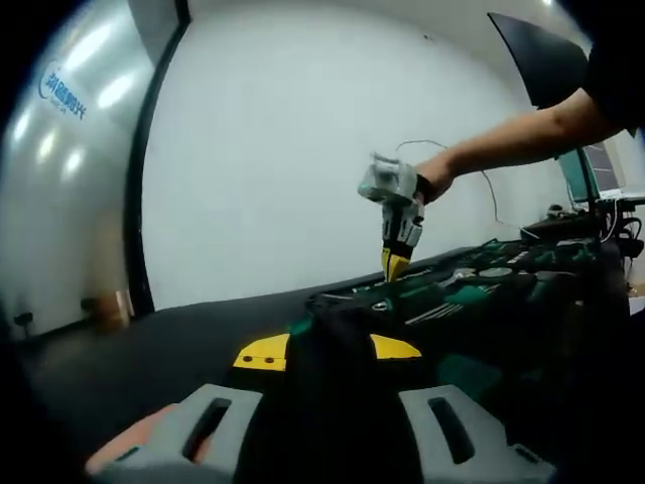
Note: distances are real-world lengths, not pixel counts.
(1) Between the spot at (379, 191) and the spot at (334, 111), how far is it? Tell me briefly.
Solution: Best guess: 55.9 centimeters.
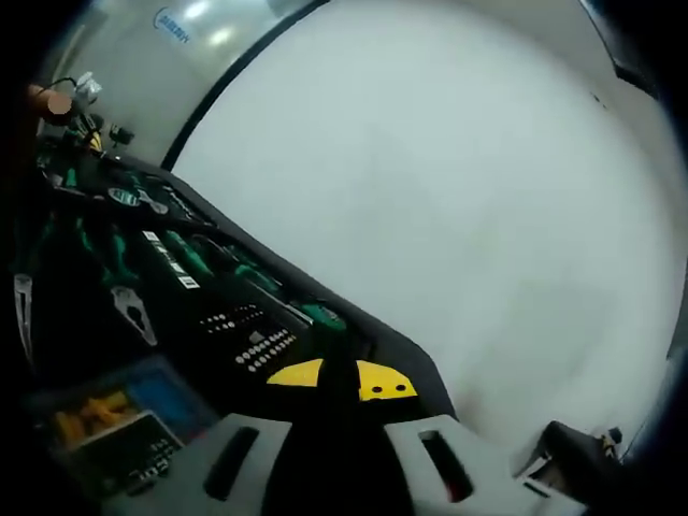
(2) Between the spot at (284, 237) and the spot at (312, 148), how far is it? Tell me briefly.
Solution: Best guess: 27.7 centimeters.
